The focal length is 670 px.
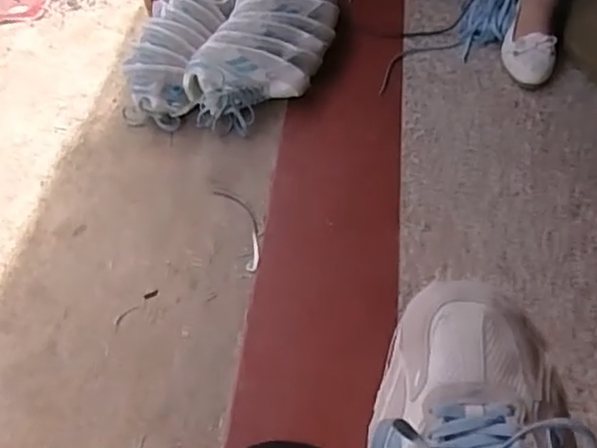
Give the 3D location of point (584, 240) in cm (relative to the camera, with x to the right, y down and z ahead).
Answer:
(43.0, 2.4, 101.8)

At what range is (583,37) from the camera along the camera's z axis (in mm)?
1203

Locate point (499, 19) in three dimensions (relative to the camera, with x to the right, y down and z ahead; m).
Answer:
(0.390, -0.396, 1.300)

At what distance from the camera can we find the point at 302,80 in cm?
120.9

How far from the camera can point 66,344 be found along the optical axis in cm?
102.6

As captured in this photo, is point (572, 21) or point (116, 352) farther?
point (572, 21)

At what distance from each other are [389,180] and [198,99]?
391mm

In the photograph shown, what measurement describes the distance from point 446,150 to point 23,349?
75.4 cm

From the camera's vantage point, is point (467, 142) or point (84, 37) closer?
point (467, 142)

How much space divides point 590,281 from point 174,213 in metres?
0.665

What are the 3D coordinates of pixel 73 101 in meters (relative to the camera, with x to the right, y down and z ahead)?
(-0.477, -0.260, 1.414)

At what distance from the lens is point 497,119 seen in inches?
46.44

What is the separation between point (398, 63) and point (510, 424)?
39.44 inches

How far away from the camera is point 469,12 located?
1345 millimetres

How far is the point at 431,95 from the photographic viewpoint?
4.047 ft

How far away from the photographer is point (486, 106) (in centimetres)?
120.5

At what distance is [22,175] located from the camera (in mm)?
1294

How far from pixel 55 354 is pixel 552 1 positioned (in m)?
1.060

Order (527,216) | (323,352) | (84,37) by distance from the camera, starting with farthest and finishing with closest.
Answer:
(84,37) > (527,216) > (323,352)

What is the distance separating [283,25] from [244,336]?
1.935 ft

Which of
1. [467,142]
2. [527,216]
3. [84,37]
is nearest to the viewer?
[527,216]

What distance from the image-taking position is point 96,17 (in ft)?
5.279

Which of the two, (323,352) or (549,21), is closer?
(323,352)
